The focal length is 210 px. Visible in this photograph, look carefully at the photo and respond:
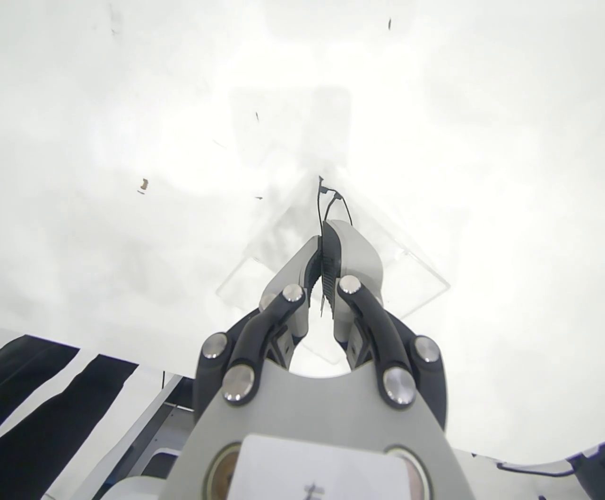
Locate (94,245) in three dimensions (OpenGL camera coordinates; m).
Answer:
(-0.173, -0.009, -0.161)

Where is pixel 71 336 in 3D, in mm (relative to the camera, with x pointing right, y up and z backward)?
(-247, -102, -208)

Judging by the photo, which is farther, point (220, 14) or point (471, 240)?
point (471, 240)

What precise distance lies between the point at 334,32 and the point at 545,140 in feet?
0.413

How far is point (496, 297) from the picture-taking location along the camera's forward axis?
0.534 ft

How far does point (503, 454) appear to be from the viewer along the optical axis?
0.878ft

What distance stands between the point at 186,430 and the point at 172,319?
0.607 metres

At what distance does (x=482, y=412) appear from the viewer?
0.230m

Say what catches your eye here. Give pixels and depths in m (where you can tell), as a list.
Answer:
- black zip tie [323,189]
- scuffed white table [142,118]: 0.121 m

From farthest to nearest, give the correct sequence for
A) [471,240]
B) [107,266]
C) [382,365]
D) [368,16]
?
[107,266] → [471,240] → [368,16] → [382,365]

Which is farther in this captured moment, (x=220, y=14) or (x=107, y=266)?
(x=107, y=266)

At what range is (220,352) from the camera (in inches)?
2.70

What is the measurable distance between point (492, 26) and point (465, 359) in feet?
0.786

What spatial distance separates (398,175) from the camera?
0.419 feet

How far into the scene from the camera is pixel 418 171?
126mm

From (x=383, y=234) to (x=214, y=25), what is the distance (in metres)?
0.145

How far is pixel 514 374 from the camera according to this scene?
7.87 inches

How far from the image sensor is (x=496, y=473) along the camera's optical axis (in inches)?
65.76
